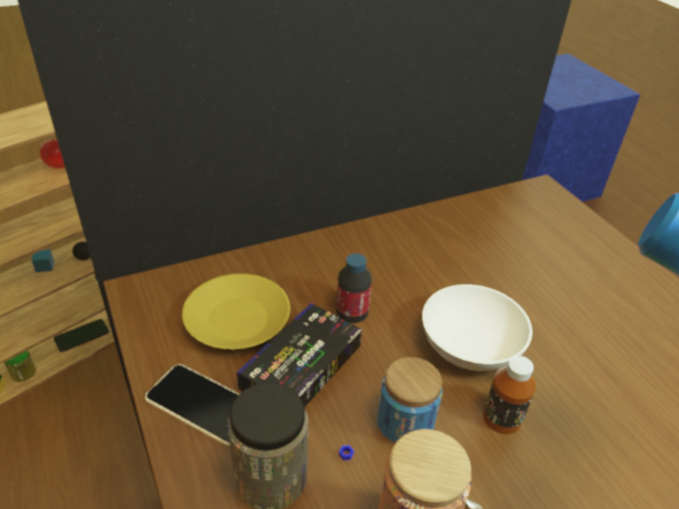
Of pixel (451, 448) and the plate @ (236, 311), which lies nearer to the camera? I'd say pixel (451, 448).
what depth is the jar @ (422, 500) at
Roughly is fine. That's 58 cm.
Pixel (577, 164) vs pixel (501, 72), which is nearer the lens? Pixel (501, 72) sits closer.
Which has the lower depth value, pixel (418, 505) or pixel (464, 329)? Pixel (418, 505) is closer to the camera.
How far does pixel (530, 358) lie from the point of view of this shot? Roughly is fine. Close to 92 cm.
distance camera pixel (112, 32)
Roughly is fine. It's roughly 87 cm from the lens.
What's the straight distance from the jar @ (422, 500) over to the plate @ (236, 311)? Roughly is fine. 48 cm
